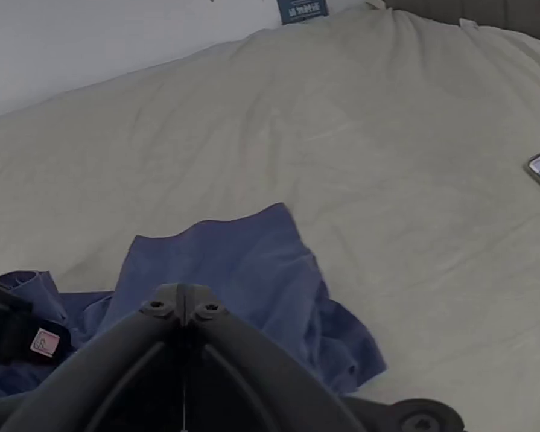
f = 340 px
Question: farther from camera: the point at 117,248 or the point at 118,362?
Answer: the point at 117,248

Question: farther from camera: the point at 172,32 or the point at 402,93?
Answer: the point at 172,32

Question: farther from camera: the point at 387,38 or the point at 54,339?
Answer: the point at 387,38

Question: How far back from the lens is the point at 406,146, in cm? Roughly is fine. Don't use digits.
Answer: thirty-nine centimetres

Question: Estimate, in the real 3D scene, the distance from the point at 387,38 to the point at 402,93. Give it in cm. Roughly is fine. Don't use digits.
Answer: twenty-nine centimetres

